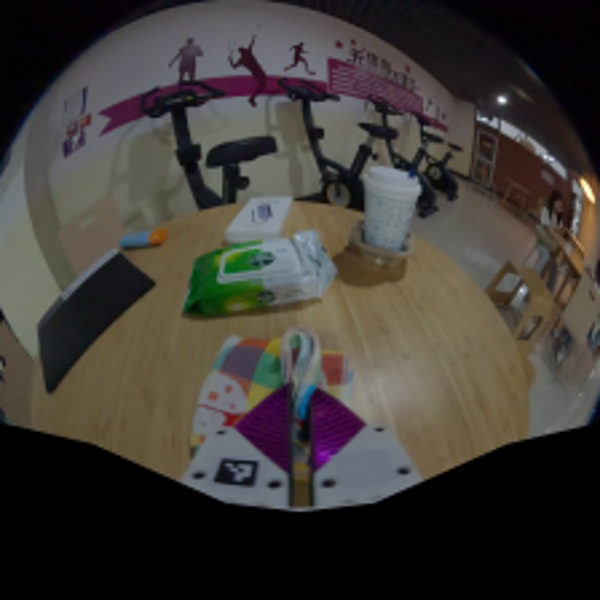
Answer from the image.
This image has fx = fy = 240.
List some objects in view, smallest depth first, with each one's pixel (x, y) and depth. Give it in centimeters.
white paper cup: [389, 194], 28.6 cm
green wet wipes pack: [255, 274], 30.0 cm
cardboard cup holder: [384, 258], 35.3 cm
blue and orange tube: [156, 237], 44.4 cm
white box: [261, 218], 45.3 cm
black exercise bike: [341, 186], 174.8 cm
black exercise bike: [427, 202], 242.9 cm
black exercise bike: [437, 172], 301.9 cm

